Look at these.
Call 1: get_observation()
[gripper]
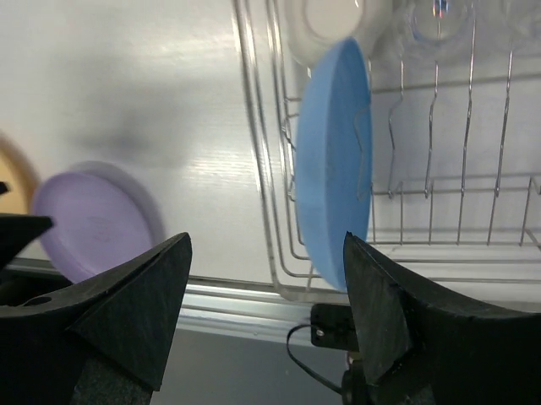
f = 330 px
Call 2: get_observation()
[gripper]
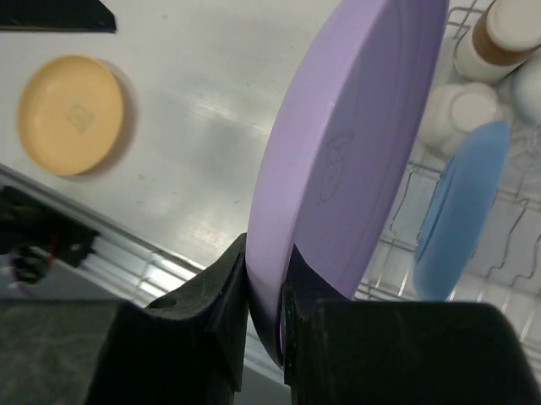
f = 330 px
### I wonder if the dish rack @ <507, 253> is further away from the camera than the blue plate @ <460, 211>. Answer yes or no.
yes

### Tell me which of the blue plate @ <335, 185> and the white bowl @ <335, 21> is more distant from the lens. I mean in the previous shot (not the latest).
It would be the white bowl.

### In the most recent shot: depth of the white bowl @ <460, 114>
38.5 cm, roughly.

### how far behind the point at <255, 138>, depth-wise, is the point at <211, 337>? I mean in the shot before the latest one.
13.1 cm, approximately.

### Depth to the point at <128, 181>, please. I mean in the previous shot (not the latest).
I'd say 46.3 cm.

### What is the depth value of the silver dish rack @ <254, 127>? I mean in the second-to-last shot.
Estimated at 39.4 cm.

